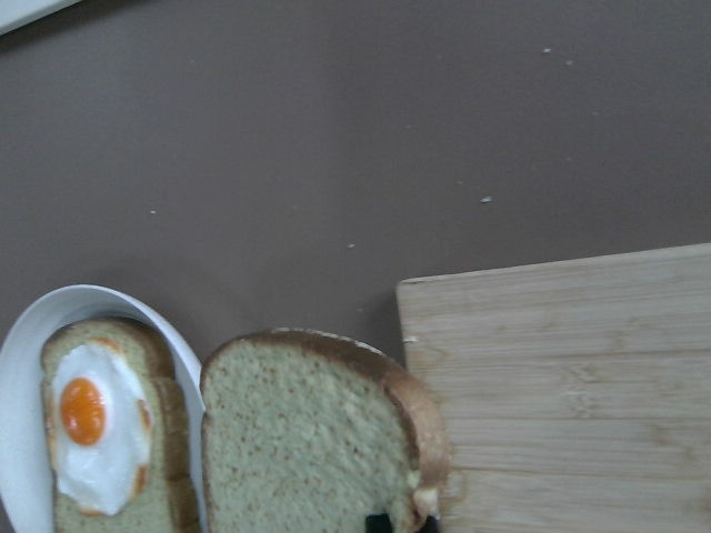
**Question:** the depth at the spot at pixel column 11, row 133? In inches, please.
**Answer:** 15.2 in.

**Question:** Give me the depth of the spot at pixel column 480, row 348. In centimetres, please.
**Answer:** 22.5 cm.

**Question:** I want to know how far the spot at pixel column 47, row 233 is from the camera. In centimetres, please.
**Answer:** 37.2 cm.

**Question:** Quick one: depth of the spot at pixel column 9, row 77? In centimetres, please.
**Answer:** 38.7 cm.

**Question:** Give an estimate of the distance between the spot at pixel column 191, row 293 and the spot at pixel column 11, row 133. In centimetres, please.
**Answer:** 20.9 cm.

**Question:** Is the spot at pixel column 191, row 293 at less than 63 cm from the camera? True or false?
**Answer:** True.

